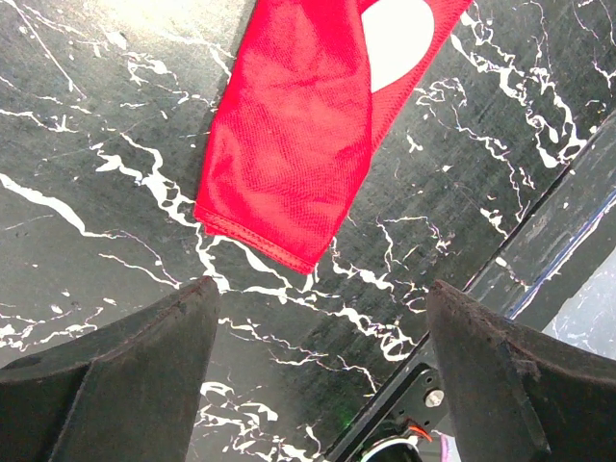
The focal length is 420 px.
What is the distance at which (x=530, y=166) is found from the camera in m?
0.322

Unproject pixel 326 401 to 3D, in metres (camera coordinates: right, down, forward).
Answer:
(0.016, 0.144, 0.349)

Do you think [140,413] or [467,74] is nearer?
[140,413]

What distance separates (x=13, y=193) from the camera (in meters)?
0.219

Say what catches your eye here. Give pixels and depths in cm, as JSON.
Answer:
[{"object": "white spoon", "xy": [397, 38], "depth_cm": 22.7}, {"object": "case", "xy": [293, 144], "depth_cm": 23.0}]

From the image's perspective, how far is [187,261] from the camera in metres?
0.263

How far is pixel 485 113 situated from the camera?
290mm

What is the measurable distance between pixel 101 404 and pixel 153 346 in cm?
2.1

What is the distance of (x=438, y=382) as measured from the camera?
0.390 meters

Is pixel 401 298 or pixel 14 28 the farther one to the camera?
pixel 401 298

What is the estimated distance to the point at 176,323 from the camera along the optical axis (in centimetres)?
11.0

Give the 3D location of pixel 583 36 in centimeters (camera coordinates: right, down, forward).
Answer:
(20.0, -14.2, 29.1)

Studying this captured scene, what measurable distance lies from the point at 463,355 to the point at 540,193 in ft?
0.927

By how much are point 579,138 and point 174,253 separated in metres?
0.323

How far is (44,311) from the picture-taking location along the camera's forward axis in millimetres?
247

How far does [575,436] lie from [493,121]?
27.7cm

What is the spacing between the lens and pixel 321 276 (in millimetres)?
299

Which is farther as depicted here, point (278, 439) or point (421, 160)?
point (278, 439)
